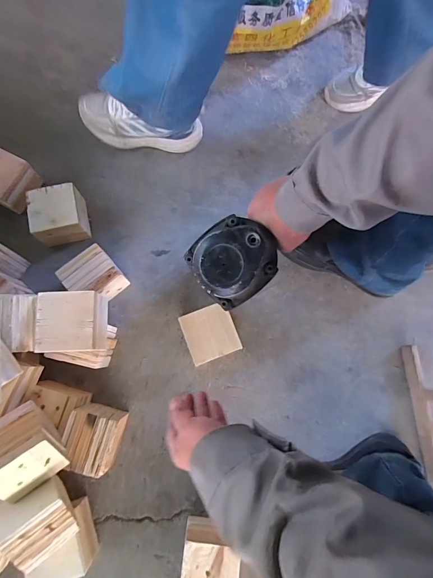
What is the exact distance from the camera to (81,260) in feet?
2.03

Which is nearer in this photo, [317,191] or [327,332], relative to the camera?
[317,191]

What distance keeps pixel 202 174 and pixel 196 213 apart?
97 millimetres

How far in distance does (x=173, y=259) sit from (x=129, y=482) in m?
0.45

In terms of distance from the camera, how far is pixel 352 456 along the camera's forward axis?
1.906 ft

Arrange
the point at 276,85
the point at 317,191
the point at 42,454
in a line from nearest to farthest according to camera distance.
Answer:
the point at 317,191, the point at 42,454, the point at 276,85

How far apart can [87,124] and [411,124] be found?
0.67 meters

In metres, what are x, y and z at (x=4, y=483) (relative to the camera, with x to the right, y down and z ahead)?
(-0.298, 0.272, 0.465)

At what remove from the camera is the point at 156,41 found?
0.46 m

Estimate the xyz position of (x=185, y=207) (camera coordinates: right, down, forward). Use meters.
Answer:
(-0.068, -0.180, 0.729)

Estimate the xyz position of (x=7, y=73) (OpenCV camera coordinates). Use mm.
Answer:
(-484, -497, 766)

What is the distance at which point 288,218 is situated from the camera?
414 mm

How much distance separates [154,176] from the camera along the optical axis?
745 mm

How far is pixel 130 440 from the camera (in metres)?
0.64

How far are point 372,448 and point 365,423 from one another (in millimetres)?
72

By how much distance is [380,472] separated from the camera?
49.2 centimetres

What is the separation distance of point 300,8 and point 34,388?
93.5 cm

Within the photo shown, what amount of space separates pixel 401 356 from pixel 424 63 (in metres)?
0.56

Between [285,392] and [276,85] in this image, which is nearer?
[285,392]

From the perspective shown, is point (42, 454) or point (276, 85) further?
point (276, 85)

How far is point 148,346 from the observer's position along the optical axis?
680mm

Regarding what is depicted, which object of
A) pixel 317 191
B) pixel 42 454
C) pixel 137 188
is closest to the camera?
pixel 317 191

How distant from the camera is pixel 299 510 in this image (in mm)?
288
